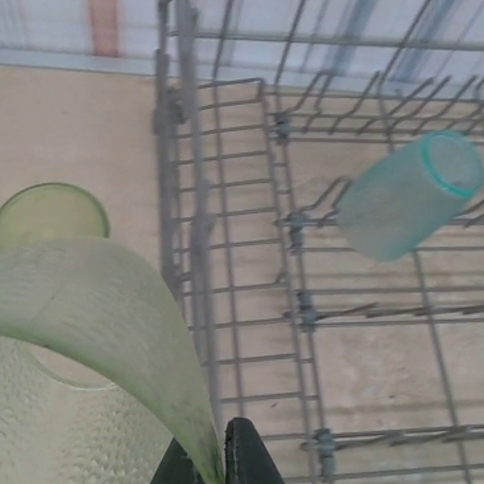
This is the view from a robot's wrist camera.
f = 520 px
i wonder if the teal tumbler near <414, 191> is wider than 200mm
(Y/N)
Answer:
N
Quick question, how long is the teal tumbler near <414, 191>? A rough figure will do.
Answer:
12cm
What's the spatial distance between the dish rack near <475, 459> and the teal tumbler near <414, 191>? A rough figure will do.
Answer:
23cm
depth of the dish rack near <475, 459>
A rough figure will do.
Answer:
43cm
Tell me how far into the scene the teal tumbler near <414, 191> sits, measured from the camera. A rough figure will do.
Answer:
37cm
